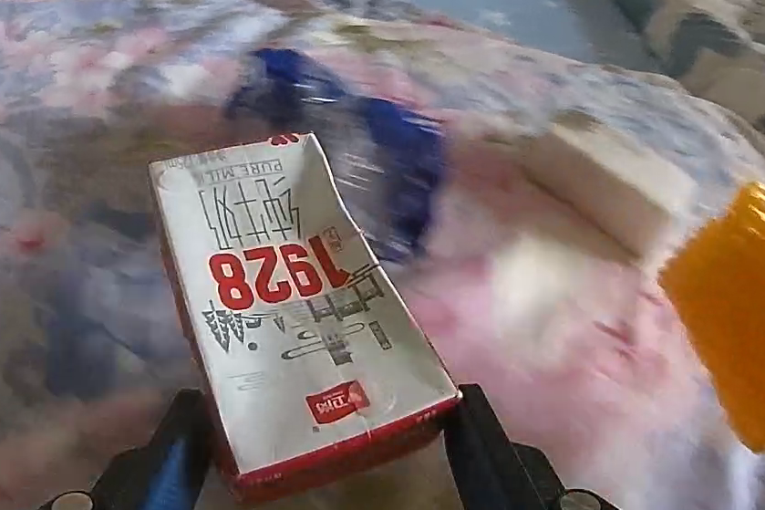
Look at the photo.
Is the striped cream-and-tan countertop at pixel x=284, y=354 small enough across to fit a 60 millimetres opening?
No striped cream-and-tan countertop in this image
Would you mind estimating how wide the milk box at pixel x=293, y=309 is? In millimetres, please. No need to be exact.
45 millimetres
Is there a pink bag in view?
No
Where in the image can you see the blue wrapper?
x=342, y=114
